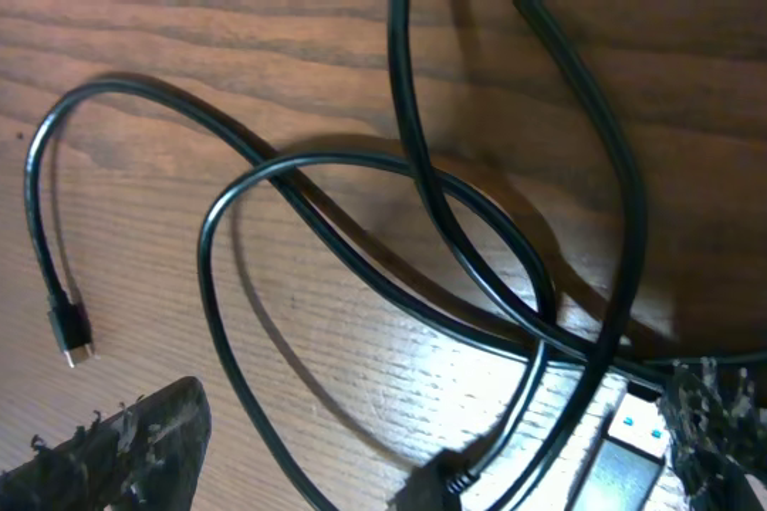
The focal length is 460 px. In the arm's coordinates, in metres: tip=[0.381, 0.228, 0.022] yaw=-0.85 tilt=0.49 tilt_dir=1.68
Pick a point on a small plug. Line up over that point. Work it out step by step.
Small plug: at (66, 317)
Where the gripper would land: (471, 366)
Offset right in the picture ≈ -0.174 m
Offset up in the picture ≈ -0.007 m (measured parallel to the ground, though from here the point appears above the landing spot)
Picture right, in the arm's axes = (cos(yaw), sin(yaw)) = (cos(-0.85), sin(-0.85)) = (0.660, -0.751)
Picture up, in the arm's axes = (-sin(yaw), cos(yaw)) = (0.751, 0.660)
Move = offset right * picture right + offset up * picture up = -0.174 * (0.660, -0.751) + (-0.007) * (0.751, 0.660) = (-0.120, 0.126) m
Target = tip + move = (0.381, 0.228) + (-0.120, 0.126) = (0.261, 0.354) m
Length of the move = sqrt((-0.120)^2 + 0.126^2) = 0.174 m
Lined up to begin with (within 0.02 m)? 0.174 >= 0.02, so no
